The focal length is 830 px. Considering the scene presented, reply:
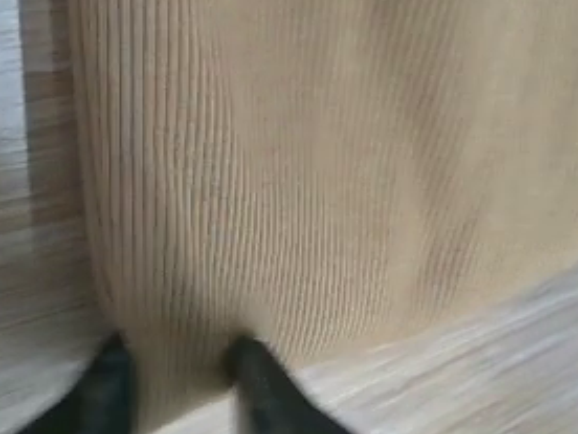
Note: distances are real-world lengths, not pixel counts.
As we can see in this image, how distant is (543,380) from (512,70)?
0.12 m

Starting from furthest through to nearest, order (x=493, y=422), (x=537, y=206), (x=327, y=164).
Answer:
(x=493, y=422), (x=537, y=206), (x=327, y=164)

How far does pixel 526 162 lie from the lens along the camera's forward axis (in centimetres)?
19.4

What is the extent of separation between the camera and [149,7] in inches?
4.73

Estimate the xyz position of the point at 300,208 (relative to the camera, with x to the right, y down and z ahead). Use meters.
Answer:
(0.002, -0.001, 0.154)

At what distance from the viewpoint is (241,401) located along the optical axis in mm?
131

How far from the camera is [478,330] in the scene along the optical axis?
0.749 ft

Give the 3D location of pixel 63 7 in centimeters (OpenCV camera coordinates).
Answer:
(-3.2, -3.0, 11.7)

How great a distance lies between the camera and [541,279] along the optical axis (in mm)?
239

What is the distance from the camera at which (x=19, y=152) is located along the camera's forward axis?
0.12m

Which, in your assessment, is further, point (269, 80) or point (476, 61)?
point (476, 61)

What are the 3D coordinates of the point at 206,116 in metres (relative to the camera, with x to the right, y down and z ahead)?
(-0.014, -0.016, 0.133)

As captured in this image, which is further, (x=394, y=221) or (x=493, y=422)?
(x=493, y=422)

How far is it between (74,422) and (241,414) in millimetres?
39

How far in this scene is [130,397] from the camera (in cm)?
14.2

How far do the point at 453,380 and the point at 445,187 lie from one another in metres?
0.08

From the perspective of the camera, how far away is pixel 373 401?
0.693 feet

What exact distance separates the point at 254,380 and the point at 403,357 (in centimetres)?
9.8

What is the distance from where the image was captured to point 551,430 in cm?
28.9

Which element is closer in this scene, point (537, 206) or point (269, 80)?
point (269, 80)

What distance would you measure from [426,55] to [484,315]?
0.298 feet

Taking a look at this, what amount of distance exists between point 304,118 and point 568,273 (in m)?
0.13

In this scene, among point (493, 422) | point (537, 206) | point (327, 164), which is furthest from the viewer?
point (493, 422)
